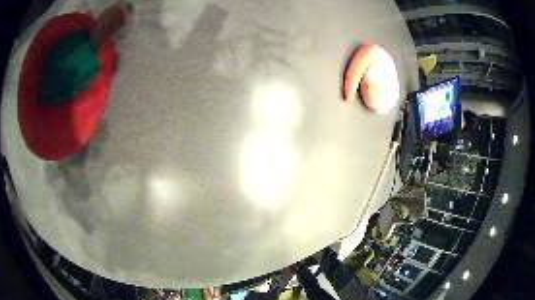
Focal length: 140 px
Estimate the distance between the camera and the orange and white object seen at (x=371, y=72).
6.3 inches

